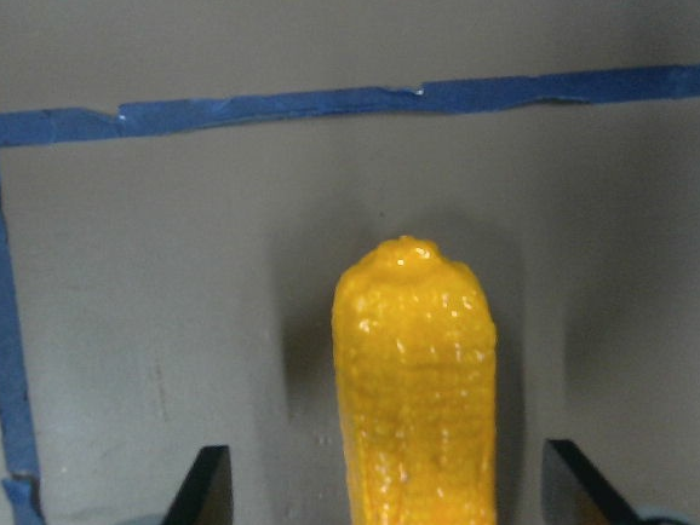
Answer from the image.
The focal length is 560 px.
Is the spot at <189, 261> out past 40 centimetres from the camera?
Nope
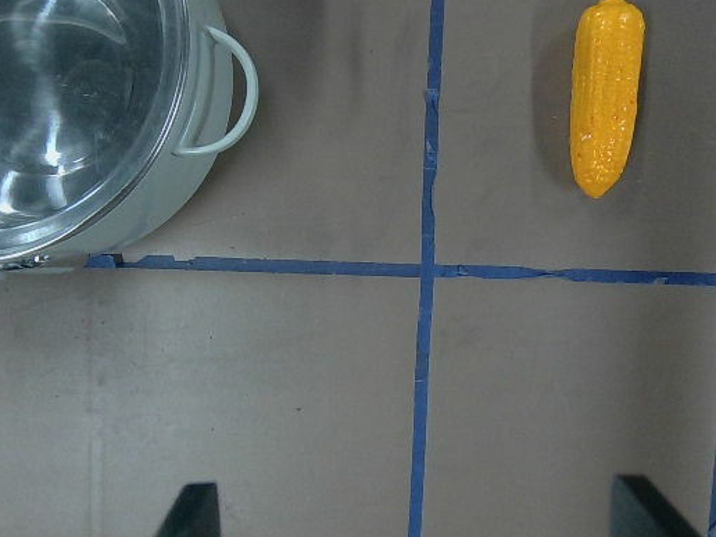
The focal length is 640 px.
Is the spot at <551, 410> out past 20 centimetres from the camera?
Yep
